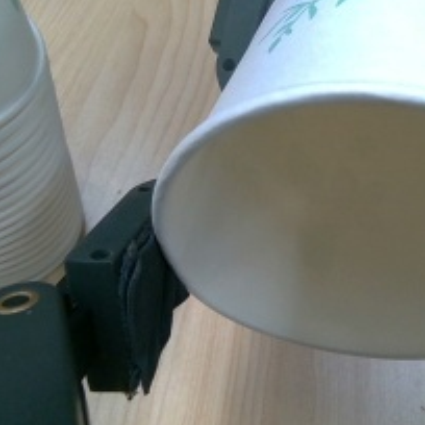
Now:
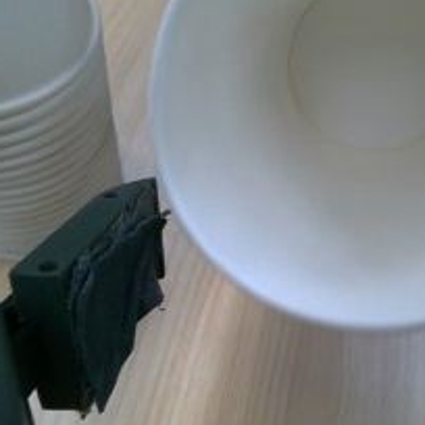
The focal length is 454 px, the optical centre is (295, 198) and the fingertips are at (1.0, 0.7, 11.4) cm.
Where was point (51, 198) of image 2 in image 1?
[6, 230]
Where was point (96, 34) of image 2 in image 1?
[42, 62]
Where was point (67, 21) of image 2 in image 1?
[11, 52]
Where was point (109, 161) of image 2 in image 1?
[65, 191]
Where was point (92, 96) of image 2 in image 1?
[43, 123]
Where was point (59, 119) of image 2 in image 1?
[9, 149]
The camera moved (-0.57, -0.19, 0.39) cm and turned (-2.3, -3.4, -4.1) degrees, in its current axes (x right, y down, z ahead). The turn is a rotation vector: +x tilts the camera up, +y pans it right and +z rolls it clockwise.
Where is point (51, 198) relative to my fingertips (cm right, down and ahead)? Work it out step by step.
In image 1: (6, 230)
Lens distortion: small
With the camera's turn undone = (6, 230) rotated by (2.3, 3.4, 4.1) degrees = (42, 192)
Disparity in x = 42 - 51 = -9 px, too small to triangulate
Depth by eye ≈ 16.0 cm
Right of the camera = (x - centre x) · depth / focal length = (51 - 295) · 16.0 / 454 = -8.6 cm
Down from the camera = (y - centre y) · depth / focal length = (198 - 198) · 16.0 / 454 = 0.0 cm
Offset = (right, down, depth) - fingertips = (-8.6, 0.0, 16.0) - (1.0, 0.7, 11.4) = (-9.6, -0.7, 4.6) cm
Would the fingertips close on that exact spot? no
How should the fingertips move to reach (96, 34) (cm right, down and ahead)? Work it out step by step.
In image 1: (42, 62)
Lens distortion: small, but there's too little parallax to triangulate reliably
Depth by eye ≈ 13.6 cm
Right of the camera = (x - centre x) · depth / focal length = (96 - 295) · 13.6 / 454 = -6.0 cm
Down from the camera = (y - centre y) · depth / focal length = (34 - 198) · 13.6 / 454 = -4.9 cm
Offset = (right, down, depth) - fingertips = (-6.0, -4.9, 13.6) - (1.0, 0.7, 11.4) = (-7.0, -5.6, 2.2) cm
Would the fingertips close on that exact spot? no
